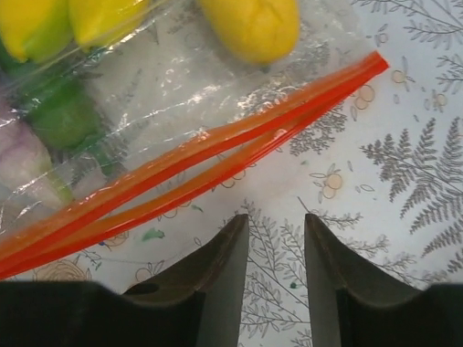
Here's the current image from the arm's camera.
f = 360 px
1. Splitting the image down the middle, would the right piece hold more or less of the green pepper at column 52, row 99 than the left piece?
less
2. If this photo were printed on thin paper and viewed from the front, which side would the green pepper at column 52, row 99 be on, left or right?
left
